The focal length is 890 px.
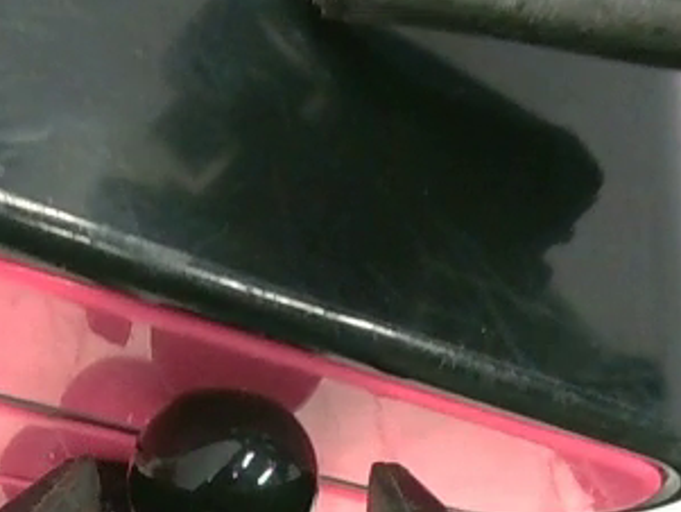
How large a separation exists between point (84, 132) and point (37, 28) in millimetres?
15

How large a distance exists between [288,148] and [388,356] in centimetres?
3.2

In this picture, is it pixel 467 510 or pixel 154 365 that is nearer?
pixel 154 365

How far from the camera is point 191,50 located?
0.12 metres

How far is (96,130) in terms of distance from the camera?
11.2 centimetres

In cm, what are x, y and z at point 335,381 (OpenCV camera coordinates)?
(-0.1, 1.8, 12.9)

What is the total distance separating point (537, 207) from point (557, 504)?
0.07 metres

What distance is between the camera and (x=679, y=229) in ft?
0.57

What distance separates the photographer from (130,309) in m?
0.11

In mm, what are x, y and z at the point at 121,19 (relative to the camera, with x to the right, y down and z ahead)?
(-29, -31, 121)

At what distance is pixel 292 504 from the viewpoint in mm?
131

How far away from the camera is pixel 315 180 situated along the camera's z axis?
127mm

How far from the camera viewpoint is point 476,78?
15.5 cm

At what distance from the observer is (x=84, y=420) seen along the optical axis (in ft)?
0.51

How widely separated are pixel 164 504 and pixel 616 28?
0.09m

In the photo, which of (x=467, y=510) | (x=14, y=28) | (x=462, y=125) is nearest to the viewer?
(x=14, y=28)

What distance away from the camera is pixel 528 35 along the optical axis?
0.09 meters

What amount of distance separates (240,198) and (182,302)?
0.054ft

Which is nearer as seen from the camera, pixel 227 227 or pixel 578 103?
pixel 227 227

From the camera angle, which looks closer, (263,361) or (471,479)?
(263,361)

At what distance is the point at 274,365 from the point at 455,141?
0.157 feet

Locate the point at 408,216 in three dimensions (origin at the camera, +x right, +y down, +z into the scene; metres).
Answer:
(0.010, -0.006, 0.135)

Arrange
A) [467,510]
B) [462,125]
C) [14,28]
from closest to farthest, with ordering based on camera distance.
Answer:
[14,28] < [462,125] < [467,510]
